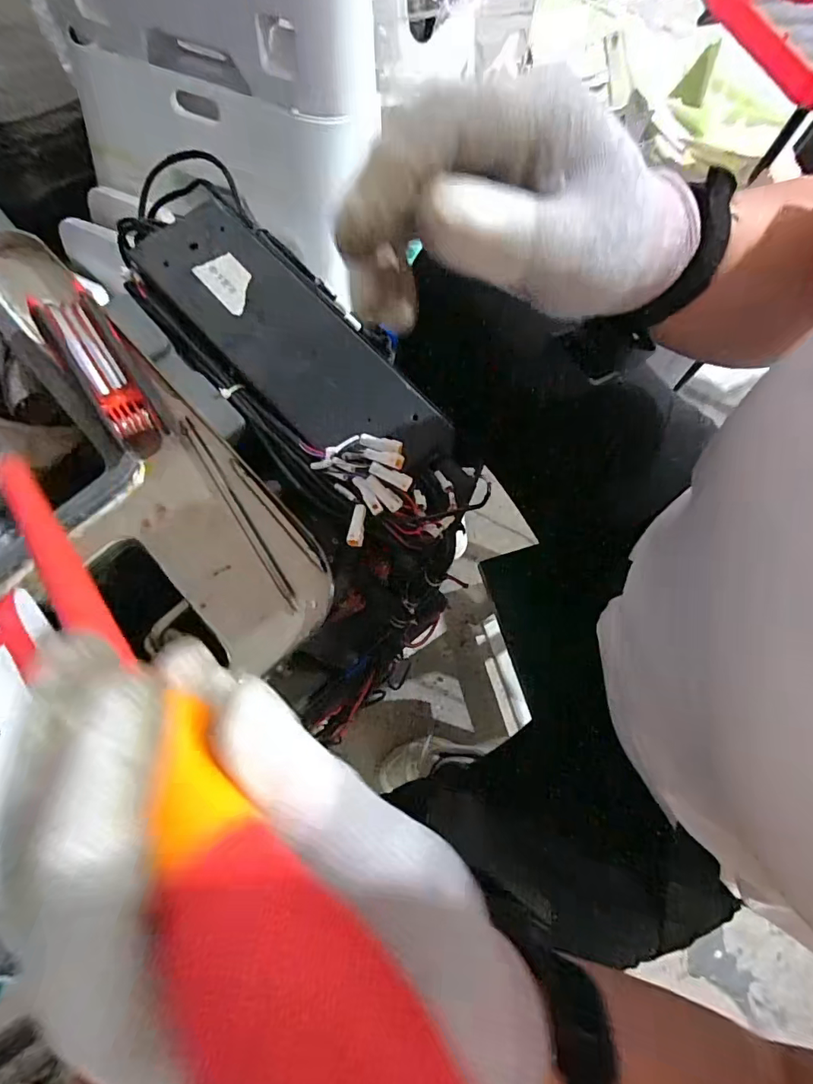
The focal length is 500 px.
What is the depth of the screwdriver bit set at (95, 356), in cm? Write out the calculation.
Endpoints: (35, 299), (130, 443)
True size ≈ 10.9 cm
Size in pixels = √((130 − 35)² + (443 − 299)²) = 173 px
Distance from the camera = focal length × true size / size in pixels = 500 × 10.9 / 173 = 31.5 cm
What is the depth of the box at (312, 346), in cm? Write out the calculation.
Endpoints: (171, 223), (415, 466)
True size ≈ 25.2 cm
Size in pixels = √((415 − 171)² + (466 − 223)²) = 344 px
Distance from the camera = focal length × true size / size in pixels = 500 × 25.2 / 344 = 36.6 cm
